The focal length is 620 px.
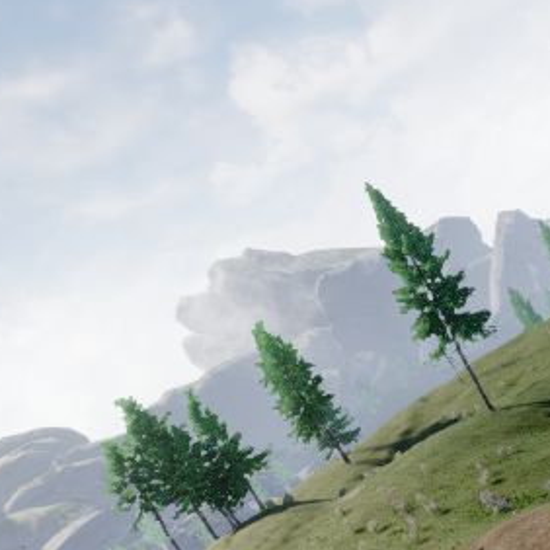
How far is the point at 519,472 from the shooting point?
892 inches

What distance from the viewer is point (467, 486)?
24.5 meters

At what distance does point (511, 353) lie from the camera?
5033 centimetres

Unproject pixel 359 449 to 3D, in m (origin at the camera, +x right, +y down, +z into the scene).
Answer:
(7.40, 15.02, 51.71)

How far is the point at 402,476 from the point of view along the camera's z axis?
31.0m

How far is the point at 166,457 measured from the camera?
166ft

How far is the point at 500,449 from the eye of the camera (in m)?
26.3

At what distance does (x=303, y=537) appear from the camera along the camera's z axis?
104 feet

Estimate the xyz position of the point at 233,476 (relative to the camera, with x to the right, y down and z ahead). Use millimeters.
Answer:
(-2678, 14645, 45167)

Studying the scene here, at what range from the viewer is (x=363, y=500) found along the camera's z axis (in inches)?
1229

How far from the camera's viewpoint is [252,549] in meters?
34.0
